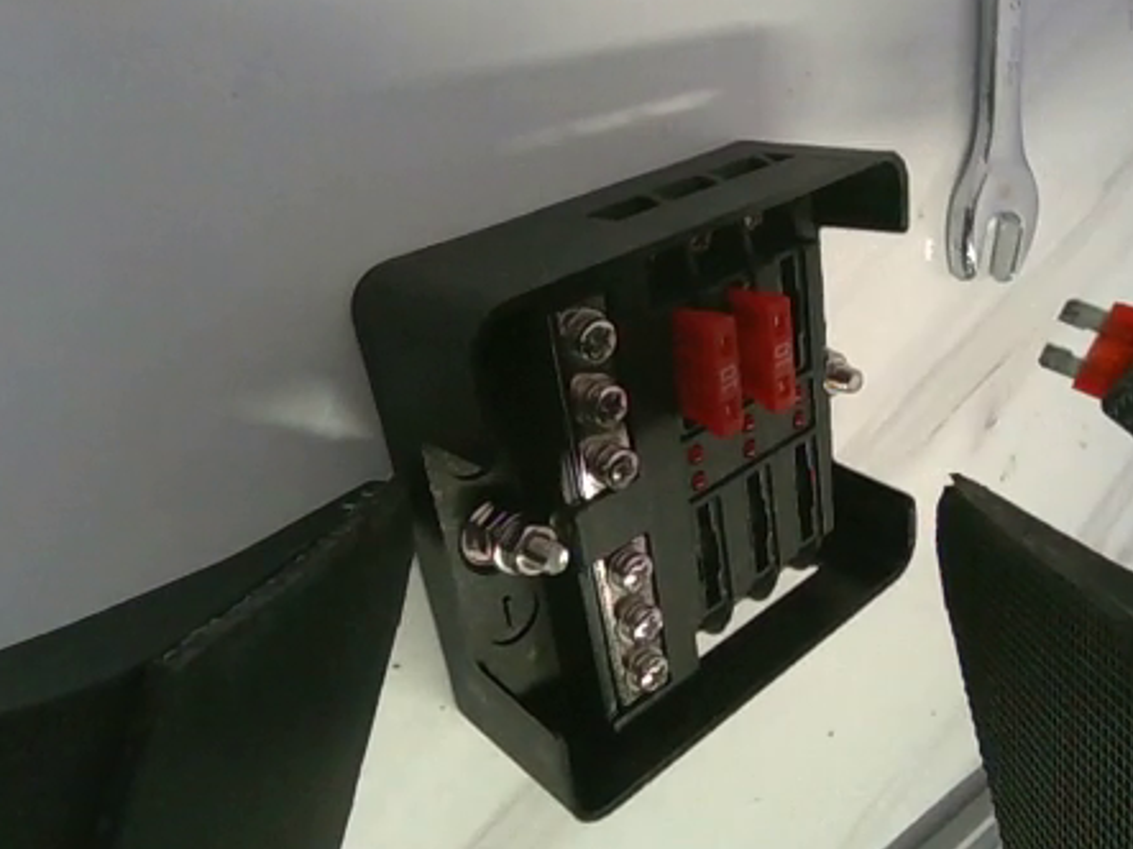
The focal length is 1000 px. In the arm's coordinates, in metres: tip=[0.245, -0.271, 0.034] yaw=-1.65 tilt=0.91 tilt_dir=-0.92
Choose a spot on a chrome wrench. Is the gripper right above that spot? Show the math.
Chrome wrench: pixel (993, 200)
Going straight down, the gripper lands at: (629, 493)
Error right in the picture: about 0.134 m
Error up in the picture: about 0.028 m
Picture right, in the arm's axes = (cos(yaw), sin(yaw)) = (cos(-1.65), sin(-1.65)) = (-0.079, -0.997)
Picture up, in the arm's axes = (-sin(yaw), cos(yaw)) = (0.997, -0.079)
Move = error right * picture right + error up * picture up = 0.134 * (-0.079, -0.997) + 0.028 * (0.997, -0.079) = (0.017, -0.136) m
New position = tip + move = (0.245, -0.271) + (0.017, -0.136) = (0.262, -0.407) m
Length of the move = sqrt(0.017^2 + (-0.136)^2) = 0.137 m
Lined up (within 0.02 m)? 0.137 >= 0.02, so no
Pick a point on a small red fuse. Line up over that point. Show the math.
Small red fuse: pixel (704, 336)
Going straight down, the gripper lands at: (629, 493)
Error right in the picture: about 0.008 m
Error up in the picture: about 0.025 m
Picture right, in the arm's axes = (cos(yaw), sin(yaw)) = (cos(-1.65), sin(-1.65)) = (-0.079, -0.997)
Picture up, in the arm's axes = (-sin(yaw), cos(yaw)) = (0.997, -0.079)
Move = error right * picture right + error up * picture up = 0.008 * (-0.079, -0.997) + 0.025 * (0.997, -0.079) = (0.024, -0.010) m
New position = tip + move = (0.245, -0.271) + (0.024, -0.010) = (0.269, -0.281) m
Length of the move = sqrt(0.024^2 + (-0.010)^2) = 0.026 m
Lined up to begin with (within 0.02 m)? 0.026 >= 0.02, so no
